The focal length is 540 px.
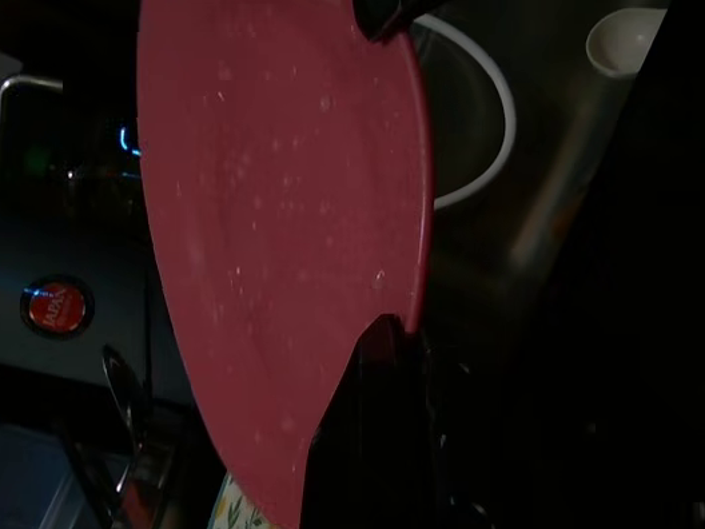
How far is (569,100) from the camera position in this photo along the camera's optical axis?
526 mm

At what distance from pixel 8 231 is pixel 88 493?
0.213m

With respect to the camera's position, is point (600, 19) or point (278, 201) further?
point (600, 19)

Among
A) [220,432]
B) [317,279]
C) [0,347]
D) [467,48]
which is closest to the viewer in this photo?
[317,279]

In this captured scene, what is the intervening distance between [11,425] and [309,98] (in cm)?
50.4

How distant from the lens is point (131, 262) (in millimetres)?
421

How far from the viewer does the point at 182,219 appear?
0.235m

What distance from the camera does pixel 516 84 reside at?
20.88 inches

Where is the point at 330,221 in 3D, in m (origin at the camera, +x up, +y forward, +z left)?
(0.012, 0.148, 0.006)

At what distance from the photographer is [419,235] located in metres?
0.098

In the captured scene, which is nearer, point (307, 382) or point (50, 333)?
point (307, 382)

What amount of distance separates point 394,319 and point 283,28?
3.84 inches

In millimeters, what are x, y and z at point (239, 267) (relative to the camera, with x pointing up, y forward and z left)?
(-1, 207, 44)

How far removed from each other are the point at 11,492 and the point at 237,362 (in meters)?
0.375

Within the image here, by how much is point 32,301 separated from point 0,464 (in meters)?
0.179

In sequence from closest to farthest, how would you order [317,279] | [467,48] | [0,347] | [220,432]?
[317,279] < [220,432] < [0,347] < [467,48]

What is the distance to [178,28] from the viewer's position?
0.646 feet

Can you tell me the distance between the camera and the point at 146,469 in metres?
0.345

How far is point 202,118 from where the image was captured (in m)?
0.208

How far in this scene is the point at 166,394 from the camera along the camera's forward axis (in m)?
0.405

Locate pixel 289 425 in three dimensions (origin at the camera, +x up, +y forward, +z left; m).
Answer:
(-0.053, 0.175, 0.021)

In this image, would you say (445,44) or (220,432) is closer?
(220,432)

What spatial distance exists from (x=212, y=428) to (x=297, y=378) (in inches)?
2.70
